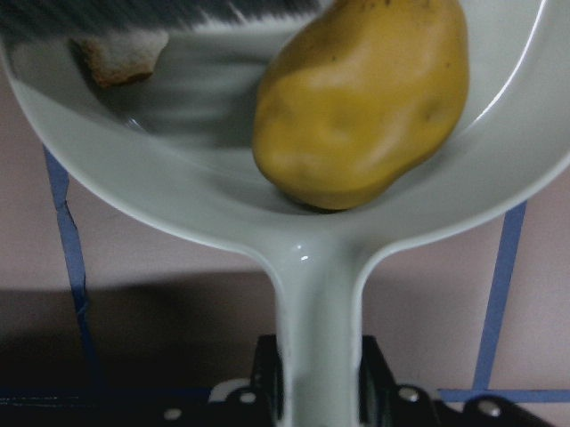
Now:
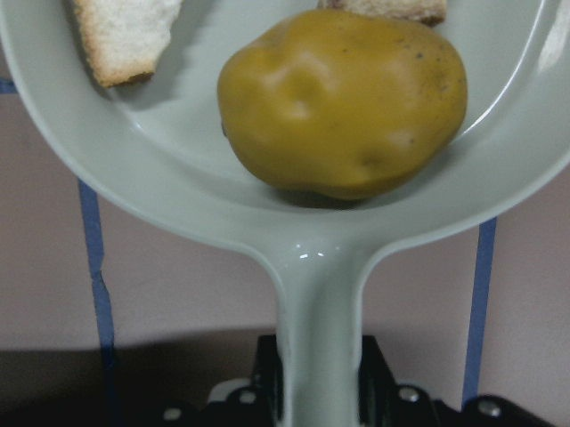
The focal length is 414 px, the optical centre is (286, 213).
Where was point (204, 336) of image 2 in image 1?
[187, 279]
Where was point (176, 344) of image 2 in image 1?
[156, 287]
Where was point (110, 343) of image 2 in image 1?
[82, 284]
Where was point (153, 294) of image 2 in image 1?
[128, 230]
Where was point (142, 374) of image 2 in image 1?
[119, 318]
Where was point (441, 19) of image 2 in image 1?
out of view
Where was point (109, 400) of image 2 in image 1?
[83, 345]
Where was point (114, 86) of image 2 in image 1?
moved
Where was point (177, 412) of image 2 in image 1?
on the gripper
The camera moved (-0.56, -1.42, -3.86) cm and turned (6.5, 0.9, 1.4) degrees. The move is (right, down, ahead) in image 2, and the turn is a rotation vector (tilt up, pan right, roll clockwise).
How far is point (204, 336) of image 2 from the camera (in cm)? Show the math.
Match in image 1: (187, 279)
Lens distortion: small
With the camera's turn undone = (187, 279) rotated by (-6.5, -0.9, -1.4) degrees = (180, 331)
Shift in x = 180 − 204 = -24 px
Pixels from centre = 180 − 286 = -106 px
Depth = (focal length × move right − pixels from centre × move ahead) / shift = (414 × (-0.56) − (-106) × (-3.86)) / (-24) = (-231.84 − 409.16) / (-24) = -641 / (-24) = 26.7 cm
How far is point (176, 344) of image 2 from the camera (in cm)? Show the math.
Match in image 1: (156, 287)
Lens distortion: small
With the camera's turn undone = (156, 287) rotated by (-6.5, -0.9, -1.4) degrees = (148, 341)
Shift in x = 148 − 176 = -28 px
Pixels from centre = 148 − 286 = -138 px
Depth = (focal length × move right − pixels from centre × move ahead) / shift = (414 × (-0.56) − (-138) × (-3.86)) / (-28) = (-231.84 − 532.68) / (-28) = -764.52 / (-28) = 27.3 cm
